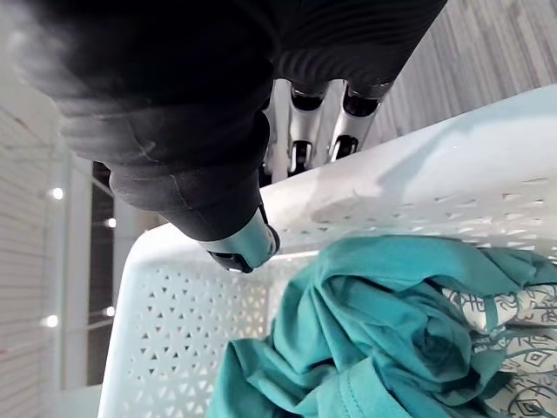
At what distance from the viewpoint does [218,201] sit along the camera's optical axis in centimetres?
6.8

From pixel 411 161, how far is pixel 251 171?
0.05 metres

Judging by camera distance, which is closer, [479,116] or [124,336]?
[479,116]

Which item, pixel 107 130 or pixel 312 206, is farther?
pixel 312 206

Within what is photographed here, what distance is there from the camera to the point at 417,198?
91mm

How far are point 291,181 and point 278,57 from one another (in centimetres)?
6.3

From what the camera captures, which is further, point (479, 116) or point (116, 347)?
point (116, 347)

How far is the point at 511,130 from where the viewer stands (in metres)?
0.07

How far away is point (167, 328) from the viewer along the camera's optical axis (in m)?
0.21

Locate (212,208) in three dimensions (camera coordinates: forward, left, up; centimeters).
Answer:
(6.9, 1.6, 0.3)

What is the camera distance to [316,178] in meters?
0.11

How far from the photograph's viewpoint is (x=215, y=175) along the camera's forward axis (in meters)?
0.06

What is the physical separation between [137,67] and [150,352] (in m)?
0.21

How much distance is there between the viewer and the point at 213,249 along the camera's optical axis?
0.09 metres

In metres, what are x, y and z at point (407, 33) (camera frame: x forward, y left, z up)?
(0.071, -0.037, 0.050)

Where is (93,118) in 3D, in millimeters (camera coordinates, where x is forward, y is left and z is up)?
(48, 33, 18)

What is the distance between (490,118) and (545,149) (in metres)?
0.01

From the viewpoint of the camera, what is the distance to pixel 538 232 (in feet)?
0.35

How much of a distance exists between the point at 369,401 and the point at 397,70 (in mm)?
137

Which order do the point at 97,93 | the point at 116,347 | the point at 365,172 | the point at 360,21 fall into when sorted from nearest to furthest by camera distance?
the point at 97,93, the point at 360,21, the point at 365,172, the point at 116,347

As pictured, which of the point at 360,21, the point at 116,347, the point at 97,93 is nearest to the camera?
the point at 97,93

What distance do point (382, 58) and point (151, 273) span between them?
0.20 meters

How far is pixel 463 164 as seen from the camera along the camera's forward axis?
76 mm
